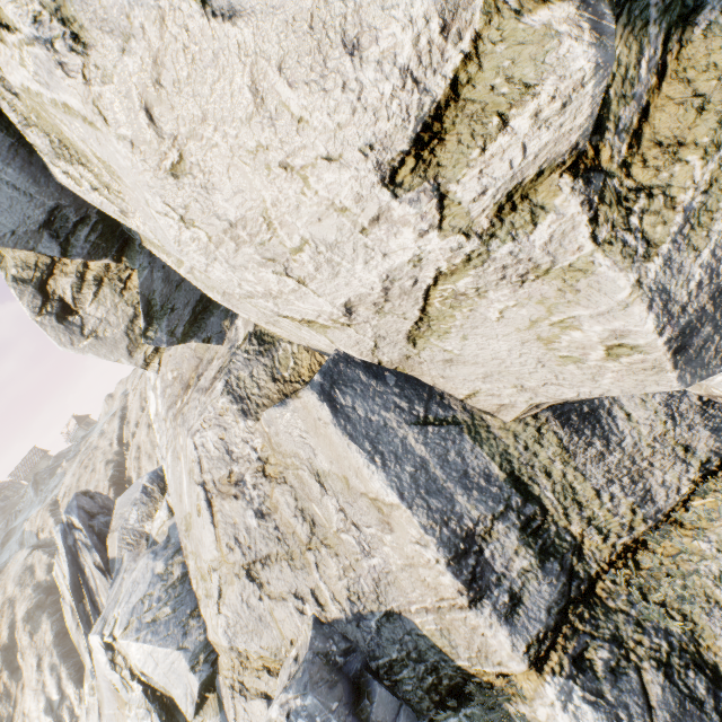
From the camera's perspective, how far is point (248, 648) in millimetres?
8250

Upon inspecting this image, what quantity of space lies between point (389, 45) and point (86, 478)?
42.6m

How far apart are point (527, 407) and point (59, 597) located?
116 feet

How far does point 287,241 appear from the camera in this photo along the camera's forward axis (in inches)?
176

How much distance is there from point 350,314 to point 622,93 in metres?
3.48

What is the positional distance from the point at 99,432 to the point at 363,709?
45.0m

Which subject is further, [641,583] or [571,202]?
[641,583]

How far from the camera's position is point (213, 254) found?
503 cm

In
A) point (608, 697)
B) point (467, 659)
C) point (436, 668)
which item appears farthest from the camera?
point (436, 668)

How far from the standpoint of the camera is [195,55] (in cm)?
314

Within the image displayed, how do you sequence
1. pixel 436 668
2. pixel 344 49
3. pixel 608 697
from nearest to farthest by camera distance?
1. pixel 344 49
2. pixel 608 697
3. pixel 436 668

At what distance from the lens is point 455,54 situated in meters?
2.31

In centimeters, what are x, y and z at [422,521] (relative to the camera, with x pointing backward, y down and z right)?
(-558, 249, 95)

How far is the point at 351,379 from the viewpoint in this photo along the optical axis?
243 inches

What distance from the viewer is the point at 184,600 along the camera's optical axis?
10062 millimetres

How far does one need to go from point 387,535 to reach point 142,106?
6.61 meters

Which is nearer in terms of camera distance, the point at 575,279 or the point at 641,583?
the point at 575,279

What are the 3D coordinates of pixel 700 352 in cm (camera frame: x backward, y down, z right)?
(-311, -7, 292)

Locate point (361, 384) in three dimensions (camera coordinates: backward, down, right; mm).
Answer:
(-6121, 392, 10)

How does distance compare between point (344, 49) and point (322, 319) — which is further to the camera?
point (322, 319)

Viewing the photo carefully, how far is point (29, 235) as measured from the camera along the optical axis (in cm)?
706

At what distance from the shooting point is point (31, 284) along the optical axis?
9.28 metres

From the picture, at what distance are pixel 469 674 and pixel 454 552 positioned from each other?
216 cm
